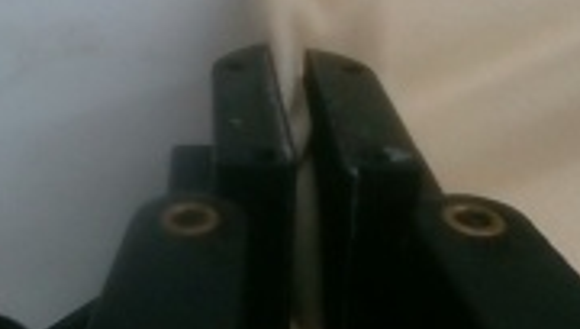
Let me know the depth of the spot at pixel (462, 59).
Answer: 131 mm.
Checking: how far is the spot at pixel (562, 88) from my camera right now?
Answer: 135 mm.
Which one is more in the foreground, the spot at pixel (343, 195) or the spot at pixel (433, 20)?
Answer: The spot at pixel (343, 195).
